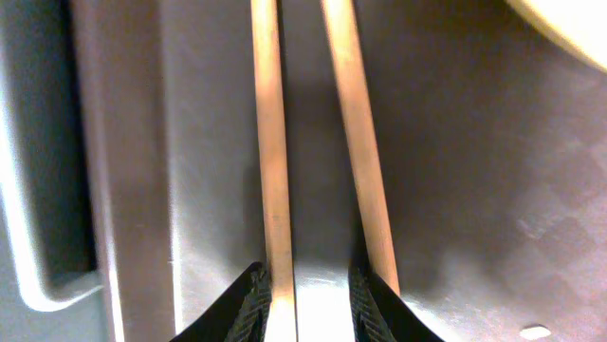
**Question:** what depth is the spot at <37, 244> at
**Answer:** That's 7.9 centimetres.

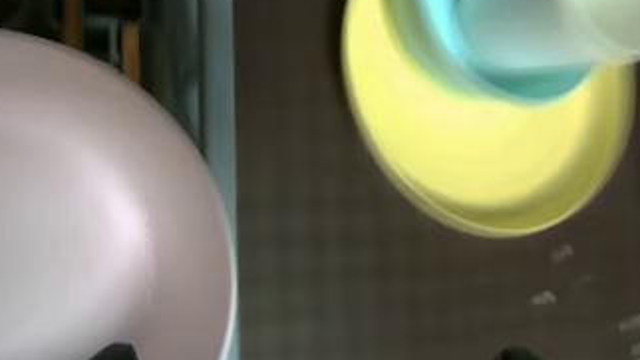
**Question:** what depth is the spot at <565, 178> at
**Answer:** That's 37.2 centimetres.

